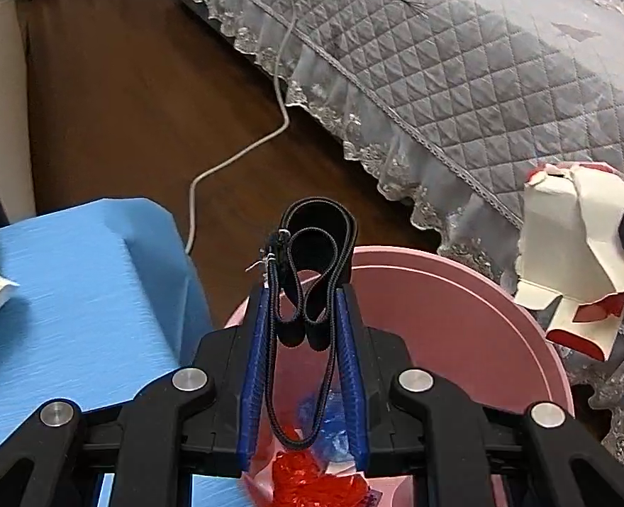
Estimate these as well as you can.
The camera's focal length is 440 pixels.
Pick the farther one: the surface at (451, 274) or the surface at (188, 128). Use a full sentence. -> Measured from the camera, the farther of the surface at (451, 274) and the surface at (188, 128) is the surface at (188, 128).
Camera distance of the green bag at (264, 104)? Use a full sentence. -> I can't find the green bag in this picture.
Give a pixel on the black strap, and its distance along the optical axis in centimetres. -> (315, 244), 13.0 cm
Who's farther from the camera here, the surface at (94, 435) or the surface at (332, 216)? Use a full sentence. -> Between the surface at (332, 216) and the surface at (94, 435), the one that lies farther from the camera is the surface at (332, 216).
